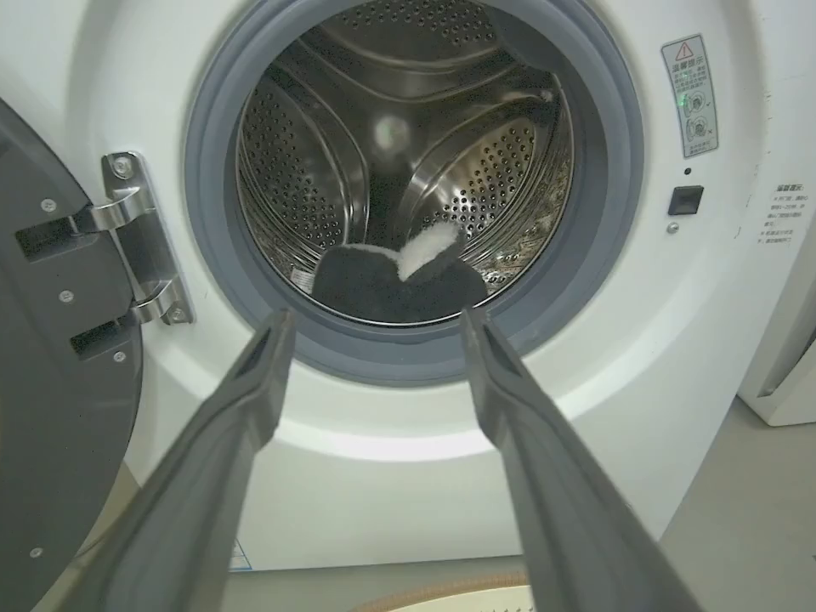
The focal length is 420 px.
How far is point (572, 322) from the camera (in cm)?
37.1
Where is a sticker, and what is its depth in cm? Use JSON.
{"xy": [682, 53], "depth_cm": 26.3}
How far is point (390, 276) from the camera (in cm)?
47.9
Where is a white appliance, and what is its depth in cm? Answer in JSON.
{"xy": [720, 82], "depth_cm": 27.1}
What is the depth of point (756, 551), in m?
0.530
